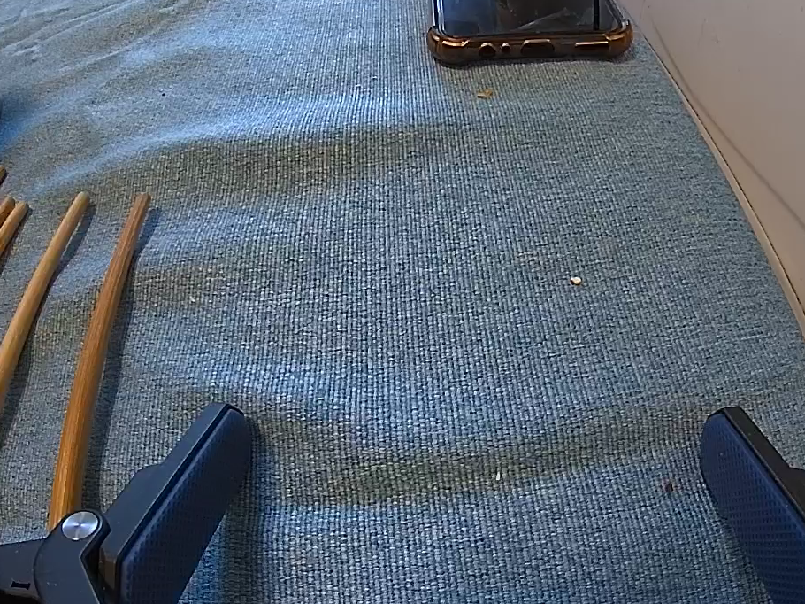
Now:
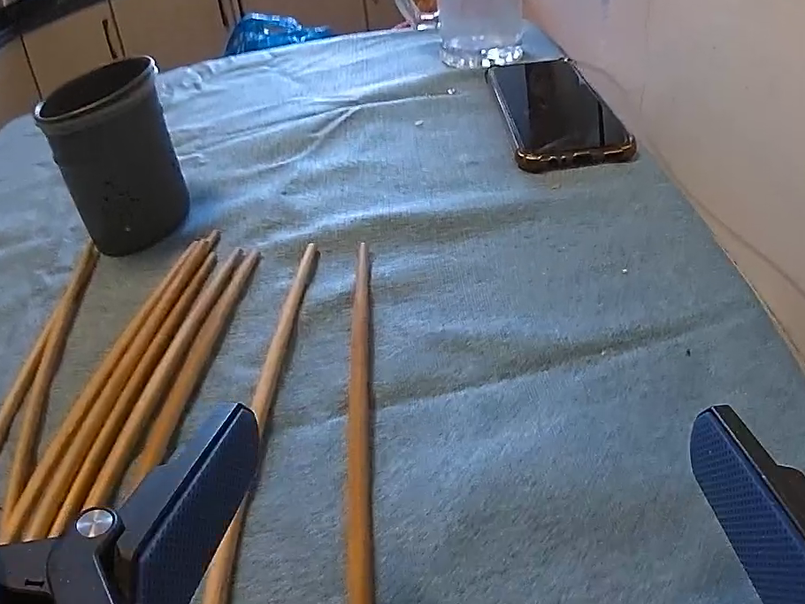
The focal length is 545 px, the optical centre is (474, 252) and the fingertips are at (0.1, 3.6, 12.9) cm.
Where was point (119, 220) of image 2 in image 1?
out of view
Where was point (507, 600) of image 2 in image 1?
out of view
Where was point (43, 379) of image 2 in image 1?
out of view
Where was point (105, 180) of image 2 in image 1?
out of view
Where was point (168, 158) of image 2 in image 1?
out of view
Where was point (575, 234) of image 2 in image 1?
[497, 191]
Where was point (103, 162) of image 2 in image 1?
out of view
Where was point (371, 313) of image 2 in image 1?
[121, 329]
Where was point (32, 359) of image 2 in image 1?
out of view
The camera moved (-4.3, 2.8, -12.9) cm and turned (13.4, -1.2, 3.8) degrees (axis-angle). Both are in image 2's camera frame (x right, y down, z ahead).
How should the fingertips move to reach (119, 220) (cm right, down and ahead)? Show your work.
Same point in image 1: out of view, so can't triangulate
Depth ≈ 27.3 cm
Right of the camera ≈ -21.1 cm
Down from the camera ≈ -1.9 cm
Offset = (right, down, depth) − fingertips = (-21.1, -1.9, 27.3) − (0.1, 3.6, 12.9) = (-21.2, -5.5, 14.4) cm
Is that point where the fingertips would close? no
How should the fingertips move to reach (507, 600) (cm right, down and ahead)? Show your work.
Same point in image 1: out of view, so can't triangulate
Depth ≈ 14.4 cm
Right of the camera ≈ 1.0 cm
Down from the camera ≈ 10.8 cm
Offset = (right, down, depth) − fingertips = (1.0, 10.8, 14.4) − (0.1, 3.6, 12.9) = (0.9, 7.2, 1.5) cm
Is that point where the fingertips would close? no
